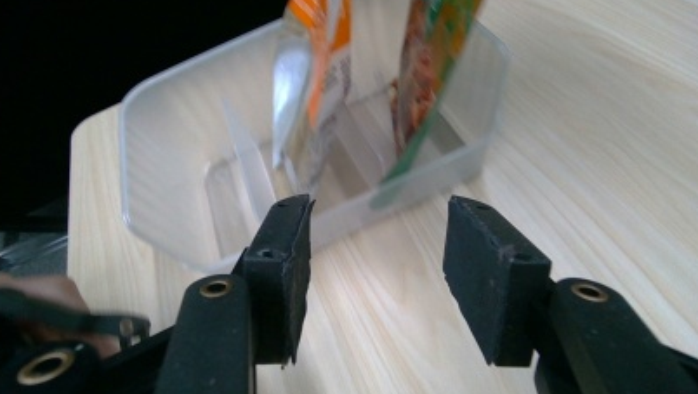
Q: Is the point at [320, 203] further back in the scene than the point at [138, 197]? Reply YES or NO.
A: YES.
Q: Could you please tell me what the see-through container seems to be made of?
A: Clear plastic
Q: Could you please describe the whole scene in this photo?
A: Two black gripper jaws reach in from the bottom of the view over a light tabletop with a wood-grain look. Beyond them is a clear, open container holding colourful packets, one with orange and white and another with green and brown. The area at the upper left is very dark.
Q: Depth to the green bag located at [429, 66], please.
A: 20.7 cm.
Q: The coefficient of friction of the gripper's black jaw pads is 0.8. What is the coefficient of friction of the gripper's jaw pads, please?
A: The coefficient of friction of the jaw pads is 0.8.
